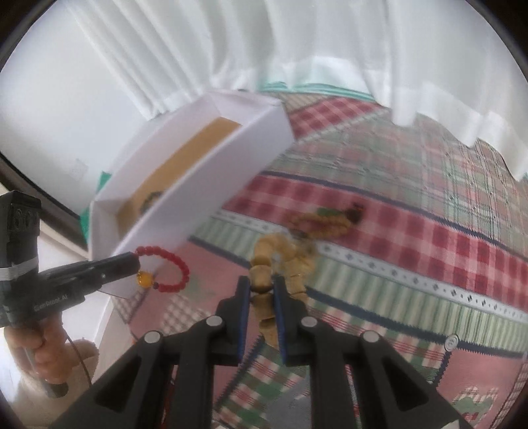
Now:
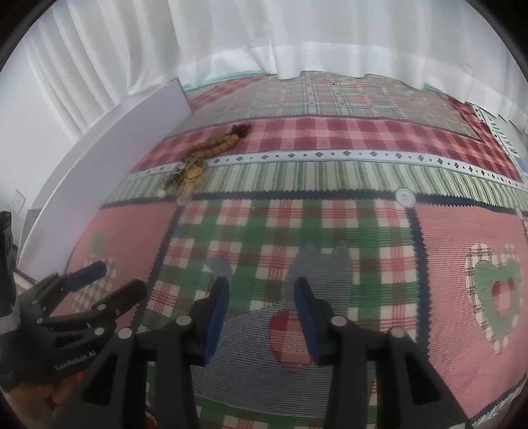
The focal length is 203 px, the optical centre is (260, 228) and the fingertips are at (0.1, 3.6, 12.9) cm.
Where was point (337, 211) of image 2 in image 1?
[403, 345]
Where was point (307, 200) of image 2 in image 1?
[389, 329]
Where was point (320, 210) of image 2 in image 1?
[394, 341]
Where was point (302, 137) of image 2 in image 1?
[408, 247]
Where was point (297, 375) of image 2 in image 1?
out of view
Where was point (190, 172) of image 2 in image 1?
[303, 260]
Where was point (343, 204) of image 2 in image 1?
[410, 341]
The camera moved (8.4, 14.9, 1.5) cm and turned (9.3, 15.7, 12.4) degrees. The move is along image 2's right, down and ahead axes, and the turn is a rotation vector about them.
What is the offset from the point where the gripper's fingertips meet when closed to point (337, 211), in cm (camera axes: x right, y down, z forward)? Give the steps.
In image 1: (403, 345)
Lens distortion: too large to triangulate
Depth ≈ 17.4 cm
Right of the camera ≈ 7.0 cm
Down from the camera ≈ -1.5 cm
Offset = (right, down, depth) - fingertips = (7.0, -1.5, 17.4) - (0.1, 3.6, 12.9) = (6.9, -5.1, 4.5) cm
Between the fingers? no
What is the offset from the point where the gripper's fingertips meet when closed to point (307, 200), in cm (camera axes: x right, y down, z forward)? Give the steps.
In image 1: (389, 329)
Lens distortion: too large to triangulate
Depth ≈ 18.9 cm
Right of the camera ≈ 4.5 cm
Down from the camera ≈ -2.7 cm
Offset = (right, down, depth) - fingertips = (4.5, -2.7, 18.9) - (0.1, 3.6, 12.9) = (4.4, -6.3, 6.0) cm
Between the fingers? no
